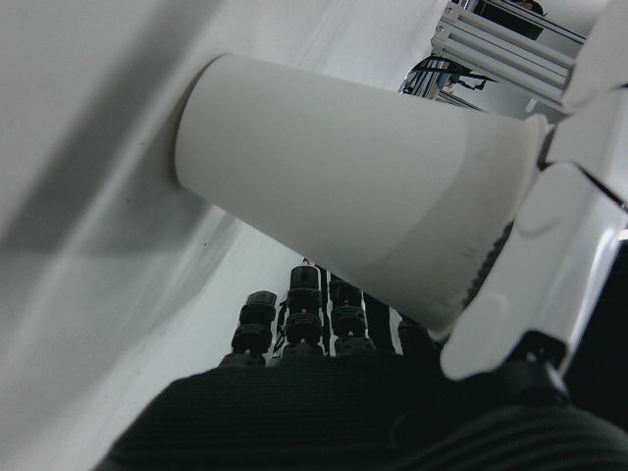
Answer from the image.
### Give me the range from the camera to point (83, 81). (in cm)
10.5 centimeters

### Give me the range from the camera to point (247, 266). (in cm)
33.9 centimeters

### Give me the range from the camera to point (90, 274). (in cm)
14.9 centimeters

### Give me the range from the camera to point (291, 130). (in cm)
13.3 centimeters

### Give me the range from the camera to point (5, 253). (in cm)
11.0 centimeters

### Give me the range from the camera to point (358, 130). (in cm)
12.6 centimeters

